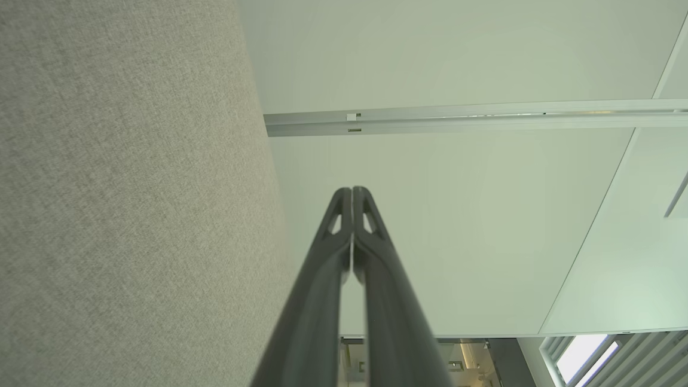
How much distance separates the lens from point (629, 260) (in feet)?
3.181

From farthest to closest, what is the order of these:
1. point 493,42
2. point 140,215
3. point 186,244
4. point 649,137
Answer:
point 649,137, point 493,42, point 186,244, point 140,215

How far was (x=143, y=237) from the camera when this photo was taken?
18.7 cm

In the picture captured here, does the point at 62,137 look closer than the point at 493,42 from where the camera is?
Yes

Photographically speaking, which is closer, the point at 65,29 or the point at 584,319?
the point at 65,29

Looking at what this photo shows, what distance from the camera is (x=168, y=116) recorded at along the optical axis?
208 millimetres

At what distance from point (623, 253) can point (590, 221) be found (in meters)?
0.222

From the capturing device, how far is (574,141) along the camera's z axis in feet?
2.441

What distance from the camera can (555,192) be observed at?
2.745ft

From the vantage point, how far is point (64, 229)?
13.8cm

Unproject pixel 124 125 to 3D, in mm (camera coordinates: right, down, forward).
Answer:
(-133, -41, 170)

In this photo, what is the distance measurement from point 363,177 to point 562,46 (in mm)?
570

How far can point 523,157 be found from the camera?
781 millimetres

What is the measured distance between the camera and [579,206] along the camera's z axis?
0.859 m

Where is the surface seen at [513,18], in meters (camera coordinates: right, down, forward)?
(0.369, -0.381, 0.600)

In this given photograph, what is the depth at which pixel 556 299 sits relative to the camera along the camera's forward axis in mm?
1097

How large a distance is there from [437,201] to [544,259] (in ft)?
1.524

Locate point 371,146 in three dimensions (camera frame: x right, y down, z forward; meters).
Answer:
(0.077, -0.132, 0.791)

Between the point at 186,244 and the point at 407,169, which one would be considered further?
the point at 407,169

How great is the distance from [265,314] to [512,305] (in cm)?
107.9

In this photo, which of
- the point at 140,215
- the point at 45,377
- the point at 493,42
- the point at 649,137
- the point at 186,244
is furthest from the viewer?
the point at 649,137

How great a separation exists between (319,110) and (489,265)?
786 millimetres

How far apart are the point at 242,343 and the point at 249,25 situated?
624 millimetres
